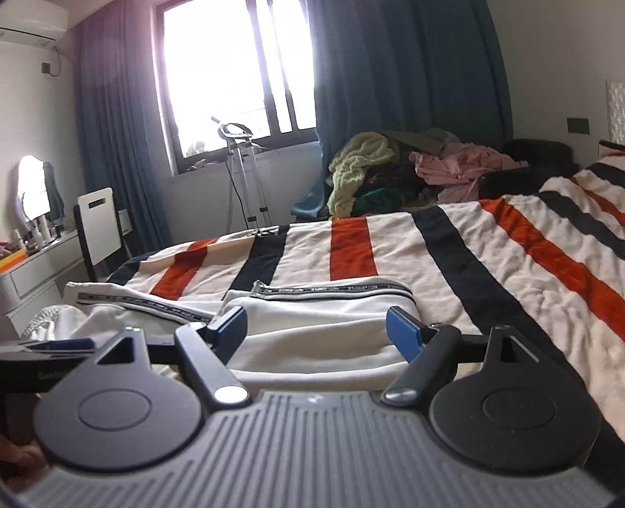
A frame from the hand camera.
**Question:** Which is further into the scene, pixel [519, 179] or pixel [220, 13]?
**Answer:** pixel [220, 13]

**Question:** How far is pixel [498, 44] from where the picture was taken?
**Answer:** about 1409 millimetres

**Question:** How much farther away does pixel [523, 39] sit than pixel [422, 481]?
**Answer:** about 1119 millimetres

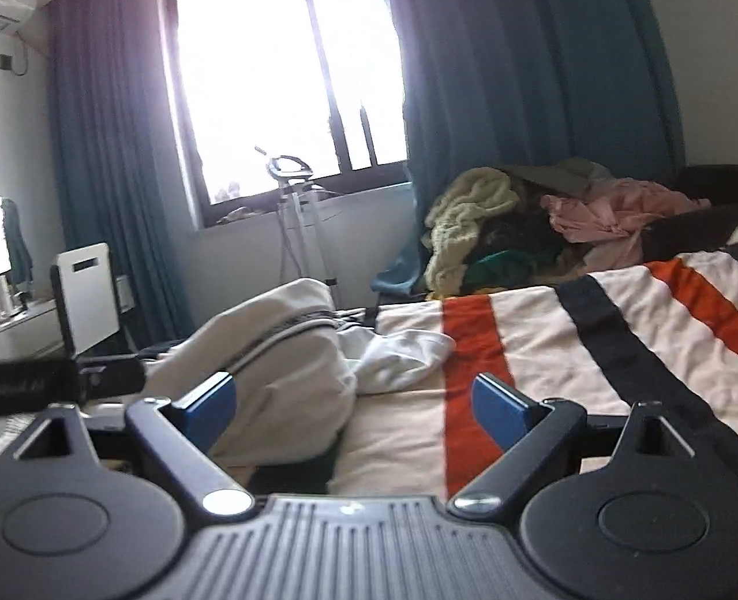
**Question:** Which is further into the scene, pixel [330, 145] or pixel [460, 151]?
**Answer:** pixel [330, 145]

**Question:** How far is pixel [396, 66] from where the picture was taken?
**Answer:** about 1654 millimetres

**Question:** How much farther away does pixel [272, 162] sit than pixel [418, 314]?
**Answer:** about 768 millimetres

